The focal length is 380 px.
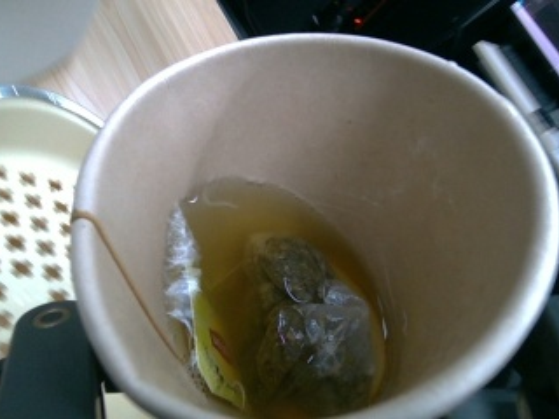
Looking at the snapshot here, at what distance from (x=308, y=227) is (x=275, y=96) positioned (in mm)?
57

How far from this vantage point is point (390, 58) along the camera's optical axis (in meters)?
0.094

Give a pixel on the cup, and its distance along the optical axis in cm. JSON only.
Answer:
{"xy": [379, 175], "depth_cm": 11.8}

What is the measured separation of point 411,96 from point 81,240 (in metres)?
0.081

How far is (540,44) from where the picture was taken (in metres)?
1.479

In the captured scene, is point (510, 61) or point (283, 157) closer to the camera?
point (283, 157)

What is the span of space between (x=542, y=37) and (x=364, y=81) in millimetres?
1810

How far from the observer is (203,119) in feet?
0.338

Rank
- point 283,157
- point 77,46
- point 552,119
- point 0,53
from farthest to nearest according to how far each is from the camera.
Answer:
point 552,119 > point 77,46 > point 0,53 > point 283,157

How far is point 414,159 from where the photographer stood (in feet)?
0.331

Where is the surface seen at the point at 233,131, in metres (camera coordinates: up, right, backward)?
(0.024, -0.014, -0.114)

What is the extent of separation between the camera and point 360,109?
106mm

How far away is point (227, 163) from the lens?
0.404ft

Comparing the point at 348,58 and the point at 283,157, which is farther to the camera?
the point at 283,157

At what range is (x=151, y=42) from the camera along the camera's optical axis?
1.326 feet

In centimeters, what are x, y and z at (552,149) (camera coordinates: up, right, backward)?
(19.8, 89.5, -128.5)

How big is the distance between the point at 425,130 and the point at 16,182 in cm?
16.3

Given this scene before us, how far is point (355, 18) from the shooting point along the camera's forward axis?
6.294 ft

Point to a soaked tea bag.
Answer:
(283, 322)
